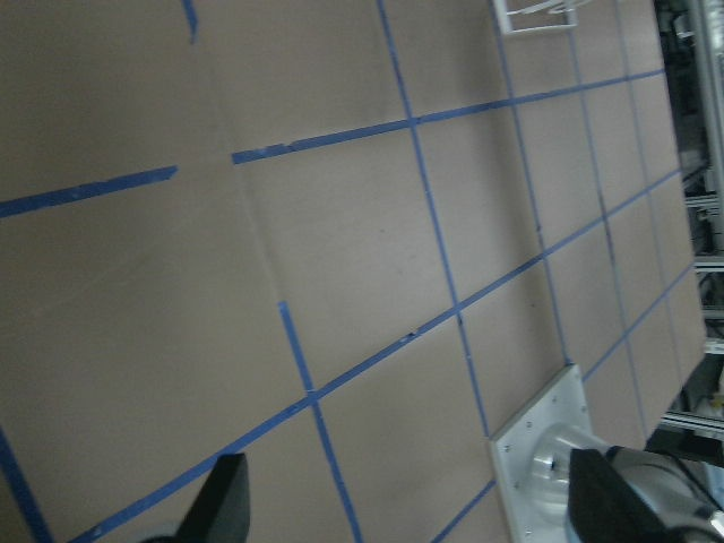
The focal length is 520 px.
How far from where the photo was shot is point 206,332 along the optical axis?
447 millimetres

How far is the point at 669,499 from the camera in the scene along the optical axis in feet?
1.835

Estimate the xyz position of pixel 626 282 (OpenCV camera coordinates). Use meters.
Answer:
(0.518, 0.017, 1.041)

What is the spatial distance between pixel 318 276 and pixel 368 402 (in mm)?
152

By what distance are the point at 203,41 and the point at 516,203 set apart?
49.8 centimetres

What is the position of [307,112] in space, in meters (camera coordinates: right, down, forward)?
(-0.058, -0.160, 0.522)

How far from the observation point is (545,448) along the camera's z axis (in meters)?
0.772

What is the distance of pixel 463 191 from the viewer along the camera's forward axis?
692mm

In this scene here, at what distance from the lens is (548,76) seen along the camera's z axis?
0.847 meters

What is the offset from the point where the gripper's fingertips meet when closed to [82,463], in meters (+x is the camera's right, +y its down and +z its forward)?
(-0.218, 0.081, 0.220)

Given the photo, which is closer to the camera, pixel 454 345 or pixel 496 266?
pixel 454 345

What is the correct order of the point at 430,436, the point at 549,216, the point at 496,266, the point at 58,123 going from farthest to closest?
the point at 549,216 > the point at 496,266 > the point at 430,436 > the point at 58,123

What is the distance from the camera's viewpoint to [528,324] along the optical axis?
2.613ft

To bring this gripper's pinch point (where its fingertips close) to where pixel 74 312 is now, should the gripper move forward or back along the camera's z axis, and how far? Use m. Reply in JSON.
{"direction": "forward", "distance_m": 0.218}

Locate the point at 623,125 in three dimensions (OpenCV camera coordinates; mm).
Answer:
(525, -302, 1063)

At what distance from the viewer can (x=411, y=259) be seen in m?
0.621

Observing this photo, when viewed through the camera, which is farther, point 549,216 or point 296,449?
point 549,216

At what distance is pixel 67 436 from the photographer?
375 millimetres

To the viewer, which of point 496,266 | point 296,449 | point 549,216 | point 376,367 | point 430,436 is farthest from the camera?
point 549,216

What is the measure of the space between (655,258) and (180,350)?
3.535 feet

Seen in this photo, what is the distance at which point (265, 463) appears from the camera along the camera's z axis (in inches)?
19.03

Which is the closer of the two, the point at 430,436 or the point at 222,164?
the point at 222,164

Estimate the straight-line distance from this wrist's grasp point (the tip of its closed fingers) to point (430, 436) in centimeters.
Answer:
50.3

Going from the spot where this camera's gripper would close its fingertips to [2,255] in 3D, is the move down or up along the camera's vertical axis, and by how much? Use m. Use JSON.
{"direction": "up", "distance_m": 0.070}

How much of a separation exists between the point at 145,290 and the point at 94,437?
11.4cm

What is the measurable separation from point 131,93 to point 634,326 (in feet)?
3.299

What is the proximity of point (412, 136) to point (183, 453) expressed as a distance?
0.421m
